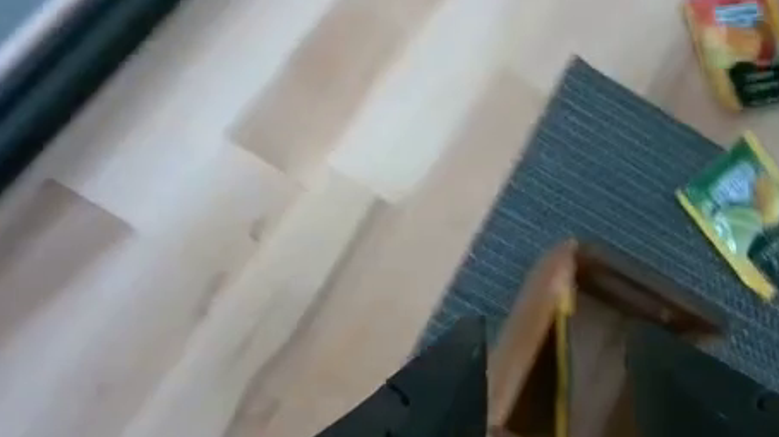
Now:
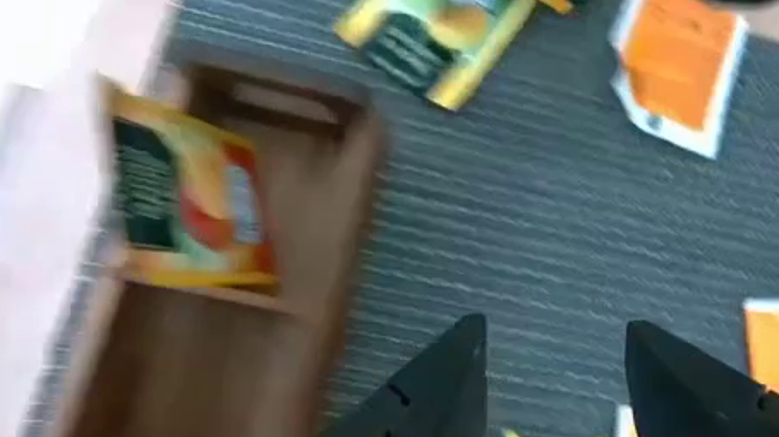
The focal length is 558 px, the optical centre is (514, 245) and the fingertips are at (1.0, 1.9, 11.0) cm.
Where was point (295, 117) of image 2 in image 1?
[626, 303]
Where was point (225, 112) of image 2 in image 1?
[576, 286]
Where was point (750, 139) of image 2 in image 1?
out of view
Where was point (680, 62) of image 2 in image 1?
out of view
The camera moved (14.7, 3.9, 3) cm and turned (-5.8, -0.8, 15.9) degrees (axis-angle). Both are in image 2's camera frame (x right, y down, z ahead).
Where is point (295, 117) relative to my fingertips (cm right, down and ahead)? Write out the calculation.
Same point in image 1: (626, 303)
Lens distortion: small
Without the rotation = (626, 303) rotated by (5.8, 0.8, -15.9) degrees = (638, 213)
Disparity in x = 638 - 295 = 343 px
Pixels from centre = 638 - 514 = 124 px
Depth = (focal length · move right - pixels from centre · move ahead) / disparity = (558 · 14.7 - 124 · 3) / 343 = (8202.6 - 372) / 343 = 7830.6 / 343 = 22.8 cm
Right of the camera = (x - centre x) · depth / focal length = (295 - 514) · 22.8 / 558 = -8.9 cm
Down from the camera = (y - centre y) · depth / focal length = (117 - 245) · 22.8 / 558 = -5.2 cm
From the fingertips = (right, down, depth) - fingertips = (-8.9, -5.2, 22.8) - (1.0, 1.9, 11.0) = (-9.9, -7.1, 11.8) cm
Between the fingers? no
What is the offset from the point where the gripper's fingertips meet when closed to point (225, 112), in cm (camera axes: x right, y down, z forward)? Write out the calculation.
Same point in image 1: (576, 286)
Lens distortion: small
Without the rotation = (576, 286) rotated by (5.8, 0.8, -15.9) degrees = (585, 211)
Disparity in x = 585 - 225 = 360 px
Pixels from centre = 585 - 514 = 71 px
Depth = (focal length · move right - pixels from centre · move ahead) / disparity = (558 · 14.7 - 71 · 3) / 360 = (8202.6 - 213) / 360 = 7989.6 / 360 = 22.2 cm
Right of the camera = (x - centre x) · depth / focal length = (225 - 514) · 22.2 / 558 = -11.5 cm
Down from the camera = (y - centre y) · depth / focal length = (112 - 245) · 22.2 / 558 = -5.3 cm
From the fingertips = (right, down, depth) - fingertips = (-11.5, -5.3, 22.2) - (1.0, 1.9, 11.0) = (-12.5, -7.2, 11.2) cm
Between the fingers? no
